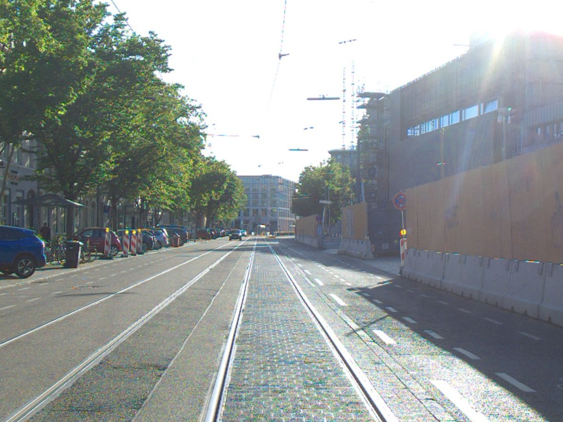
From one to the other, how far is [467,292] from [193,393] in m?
13.6

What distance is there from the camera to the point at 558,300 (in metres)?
14.0

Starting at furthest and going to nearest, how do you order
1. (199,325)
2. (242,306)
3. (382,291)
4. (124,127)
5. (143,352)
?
1. (124,127)
2. (382,291)
3. (242,306)
4. (199,325)
5. (143,352)

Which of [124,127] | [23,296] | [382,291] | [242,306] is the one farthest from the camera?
[124,127]

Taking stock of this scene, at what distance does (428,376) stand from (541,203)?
7.66 m

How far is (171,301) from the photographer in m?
16.8

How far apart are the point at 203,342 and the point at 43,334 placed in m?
2.39

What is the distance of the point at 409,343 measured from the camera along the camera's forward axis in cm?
1112

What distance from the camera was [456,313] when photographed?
50.2ft

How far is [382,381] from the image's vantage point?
27.1 feet

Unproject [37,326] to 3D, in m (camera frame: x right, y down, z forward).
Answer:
(-3.76, 1.69, 12.32)

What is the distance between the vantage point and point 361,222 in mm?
46123

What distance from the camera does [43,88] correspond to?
28.3 metres

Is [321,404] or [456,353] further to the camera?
[456,353]

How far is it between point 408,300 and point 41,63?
53.8 feet

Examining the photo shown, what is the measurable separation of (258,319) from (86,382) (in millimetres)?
6062

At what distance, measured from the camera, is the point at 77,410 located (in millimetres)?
6720

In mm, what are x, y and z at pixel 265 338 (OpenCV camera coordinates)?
(-225, 1714, 11217)

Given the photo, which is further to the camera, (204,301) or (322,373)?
(204,301)

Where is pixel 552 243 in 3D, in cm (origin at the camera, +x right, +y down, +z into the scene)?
(494, 57, 1456)

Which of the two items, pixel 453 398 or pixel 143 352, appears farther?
pixel 143 352

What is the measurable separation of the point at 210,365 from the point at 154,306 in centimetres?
687

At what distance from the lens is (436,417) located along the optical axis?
21.7ft
